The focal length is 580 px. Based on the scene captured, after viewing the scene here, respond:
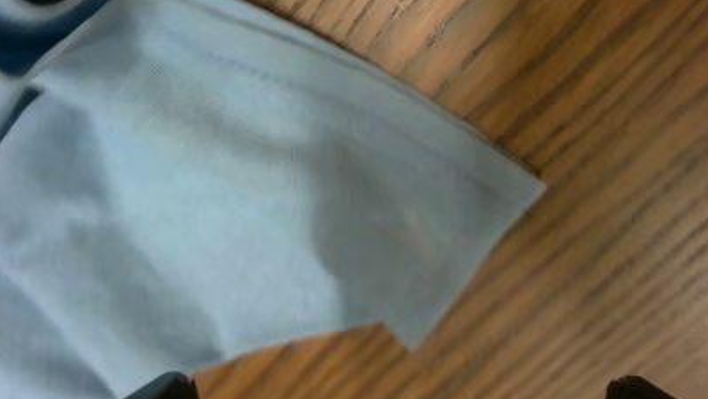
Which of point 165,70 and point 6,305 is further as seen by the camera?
point 6,305

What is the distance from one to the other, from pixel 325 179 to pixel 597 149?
0.220 feet

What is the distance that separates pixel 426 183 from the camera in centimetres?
13.9

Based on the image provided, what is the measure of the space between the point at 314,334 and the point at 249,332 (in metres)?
0.020

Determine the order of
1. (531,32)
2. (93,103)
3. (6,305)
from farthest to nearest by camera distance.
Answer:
1. (6,305)
2. (93,103)
3. (531,32)

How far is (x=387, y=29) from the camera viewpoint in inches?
5.26

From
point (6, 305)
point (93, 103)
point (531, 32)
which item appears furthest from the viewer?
point (6, 305)

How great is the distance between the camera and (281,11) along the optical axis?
13.9cm

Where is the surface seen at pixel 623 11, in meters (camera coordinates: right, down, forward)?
(0.058, -0.041, 0.119)

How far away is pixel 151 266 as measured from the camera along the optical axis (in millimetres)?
174

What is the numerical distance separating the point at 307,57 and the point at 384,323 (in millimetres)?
74

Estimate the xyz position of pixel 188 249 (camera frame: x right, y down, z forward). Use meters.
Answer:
(-0.046, 0.014, 0.168)

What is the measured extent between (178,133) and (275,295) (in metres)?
0.051

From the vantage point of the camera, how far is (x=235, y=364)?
0.179m

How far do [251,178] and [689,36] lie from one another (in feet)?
0.360

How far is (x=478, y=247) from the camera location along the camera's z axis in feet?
0.464

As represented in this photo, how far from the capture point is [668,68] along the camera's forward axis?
0.121 m

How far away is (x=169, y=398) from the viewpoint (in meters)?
0.087

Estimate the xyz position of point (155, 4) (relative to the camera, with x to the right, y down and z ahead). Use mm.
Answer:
(-47, -47, 140)

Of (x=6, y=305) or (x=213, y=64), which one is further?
(x=6, y=305)

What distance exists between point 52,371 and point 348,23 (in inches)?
5.25

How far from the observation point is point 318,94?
14.0cm

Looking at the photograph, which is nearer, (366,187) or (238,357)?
(366,187)
